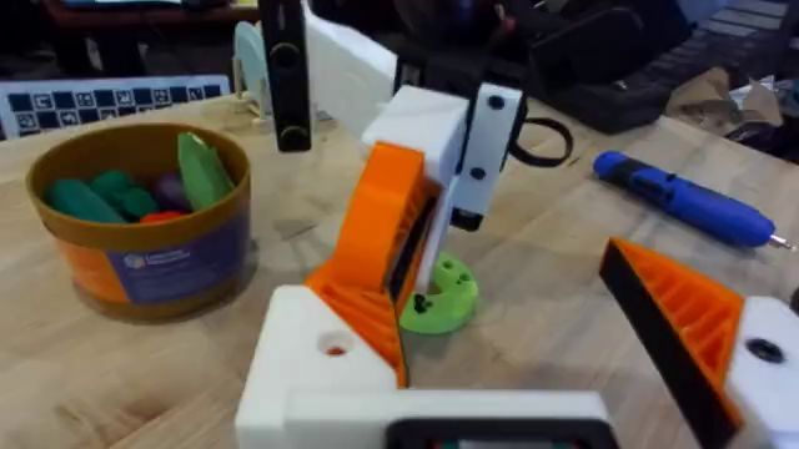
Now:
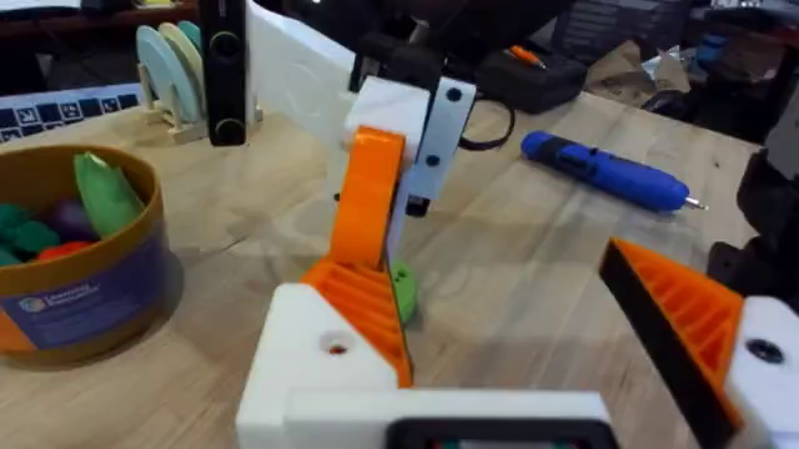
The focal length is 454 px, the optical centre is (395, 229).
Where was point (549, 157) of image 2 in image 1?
[623, 179]
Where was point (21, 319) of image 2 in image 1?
[122, 274]
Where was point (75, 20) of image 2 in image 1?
[174, 15]
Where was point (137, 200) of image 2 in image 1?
[228, 180]
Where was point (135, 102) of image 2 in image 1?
[219, 93]
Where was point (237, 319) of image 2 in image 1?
hidden
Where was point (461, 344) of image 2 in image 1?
[516, 354]
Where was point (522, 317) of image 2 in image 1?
[581, 336]
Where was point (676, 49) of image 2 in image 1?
[769, 79]
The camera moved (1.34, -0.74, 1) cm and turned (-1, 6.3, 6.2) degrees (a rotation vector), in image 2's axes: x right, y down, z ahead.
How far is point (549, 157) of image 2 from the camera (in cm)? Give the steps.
In image 1: (623, 179)
Lens distortion: small
With the camera's turn undone = (623, 179) rotated by (1, -6.3, -6.2) degrees = (557, 153)
Disparity in x = 557 - 549 = 8 px, too small to triangulate
Depth ≈ 59.7 cm
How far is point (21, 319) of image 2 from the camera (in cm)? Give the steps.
In image 1: (122, 274)
Lens distortion: small
With the camera's turn undone = (122, 274) rotated by (1, -6.3, -6.2) degrees = (56, 303)
Disparity in x = 56 - 21 = 35 px
Pixels from centre = 56 - 395 = -339 px
Depth = (focal length × move right - pixels from centre × move ahead) / disparity = (454 × 1.34 - (-339) × 1) / 35 = (608.36 - (-339)) / 35 = 947.36 / 35 = 27.1 cm
